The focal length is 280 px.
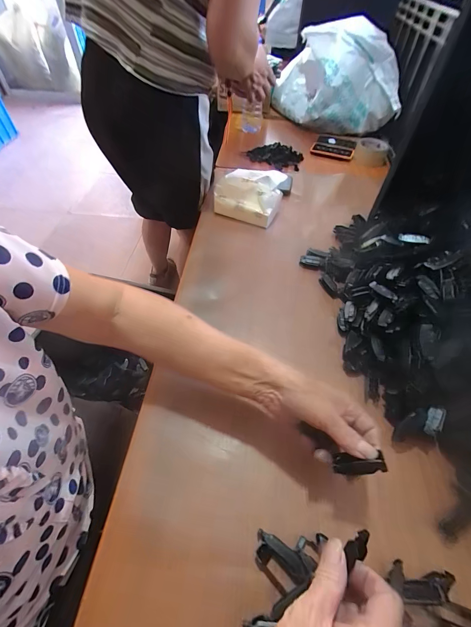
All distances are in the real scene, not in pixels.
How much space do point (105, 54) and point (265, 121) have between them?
72.8 centimetres

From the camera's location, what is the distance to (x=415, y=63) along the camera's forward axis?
0.863m

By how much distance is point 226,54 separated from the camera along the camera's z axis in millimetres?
536

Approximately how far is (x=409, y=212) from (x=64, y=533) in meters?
0.771

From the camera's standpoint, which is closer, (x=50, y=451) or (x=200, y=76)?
(x=50, y=451)

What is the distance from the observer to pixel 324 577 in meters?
0.208

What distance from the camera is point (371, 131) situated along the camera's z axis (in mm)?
965

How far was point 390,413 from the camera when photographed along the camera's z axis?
37.5 cm

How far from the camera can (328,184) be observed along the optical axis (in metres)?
0.850

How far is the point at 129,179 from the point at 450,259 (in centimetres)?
76.0

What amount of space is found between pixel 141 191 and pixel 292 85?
0.807 meters

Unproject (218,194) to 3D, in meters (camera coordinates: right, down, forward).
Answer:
(-0.038, -0.271, 0.638)

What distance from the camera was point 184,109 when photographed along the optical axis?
56.0cm

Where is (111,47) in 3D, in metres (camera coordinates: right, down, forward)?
(-0.218, -0.470, 0.496)

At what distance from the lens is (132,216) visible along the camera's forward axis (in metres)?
1.713

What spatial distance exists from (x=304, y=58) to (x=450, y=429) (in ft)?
4.737

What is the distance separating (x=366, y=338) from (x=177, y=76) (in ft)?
1.921

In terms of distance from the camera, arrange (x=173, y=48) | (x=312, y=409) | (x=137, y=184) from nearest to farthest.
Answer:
(x=312, y=409)
(x=173, y=48)
(x=137, y=184)

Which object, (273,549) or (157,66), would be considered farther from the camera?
(157,66)

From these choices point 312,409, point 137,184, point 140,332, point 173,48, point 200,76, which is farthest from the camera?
point 137,184

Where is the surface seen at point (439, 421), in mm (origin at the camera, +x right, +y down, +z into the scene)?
(252, 133, 347)

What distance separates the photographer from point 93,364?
1105 millimetres
